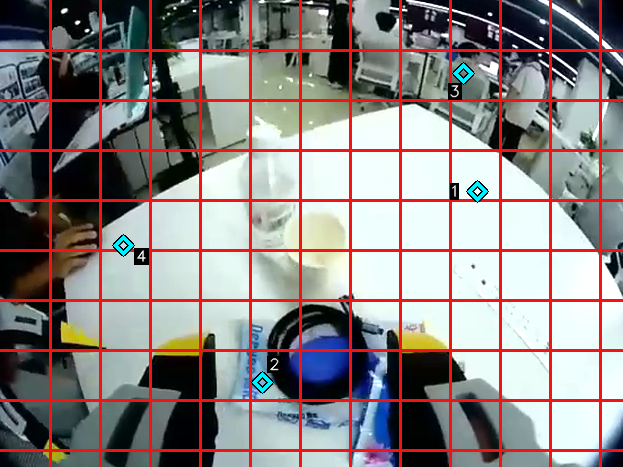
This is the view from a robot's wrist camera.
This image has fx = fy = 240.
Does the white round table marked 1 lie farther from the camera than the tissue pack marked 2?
yes

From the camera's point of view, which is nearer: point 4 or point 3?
point 4

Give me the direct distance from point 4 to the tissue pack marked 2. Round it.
33 cm

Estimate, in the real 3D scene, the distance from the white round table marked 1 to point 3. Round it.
181 cm

